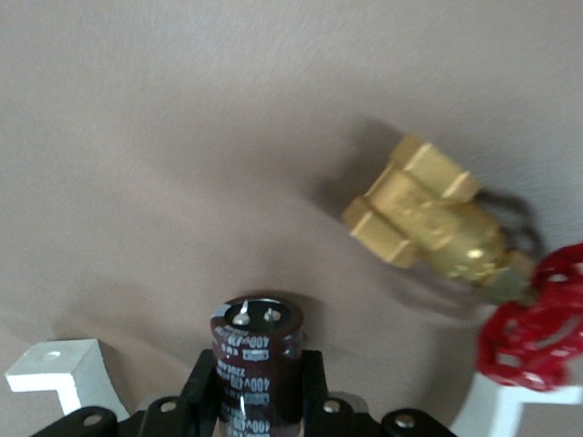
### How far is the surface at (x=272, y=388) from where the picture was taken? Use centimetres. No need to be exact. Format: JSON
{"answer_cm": 13}

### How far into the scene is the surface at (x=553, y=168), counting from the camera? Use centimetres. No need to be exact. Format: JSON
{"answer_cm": 14}

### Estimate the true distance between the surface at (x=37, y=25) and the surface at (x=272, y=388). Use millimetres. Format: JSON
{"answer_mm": 139}

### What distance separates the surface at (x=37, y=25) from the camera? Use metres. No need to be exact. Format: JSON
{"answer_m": 0.14}

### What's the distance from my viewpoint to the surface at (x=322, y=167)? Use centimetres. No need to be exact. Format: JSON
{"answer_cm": 14}

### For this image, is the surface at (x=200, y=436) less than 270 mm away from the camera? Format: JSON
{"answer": true}

